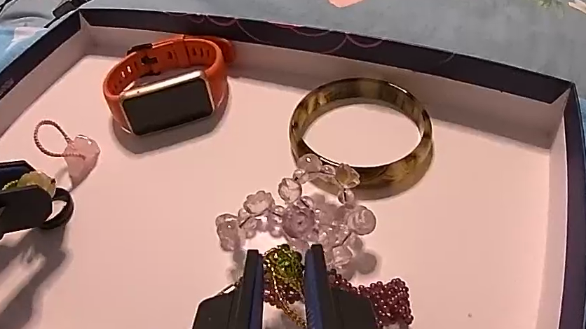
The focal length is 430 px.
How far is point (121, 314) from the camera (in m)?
0.143
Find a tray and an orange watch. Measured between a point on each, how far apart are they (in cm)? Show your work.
Tray: pixel (486, 239), depth ~ 14.6 cm
Orange watch: pixel (186, 97), depth ~ 19.7 cm
Gap in the image plane ~ 13.4 cm
Depth gap = 19.7 - 14.6 = 5.1 cm
Distance = sqrt(gap in the image plane**2 + depth gap**2) = sqrt(13.4**2 + 5.1**2) = 14.3 cm
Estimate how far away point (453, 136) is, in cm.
18.1
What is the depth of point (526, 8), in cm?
39.1
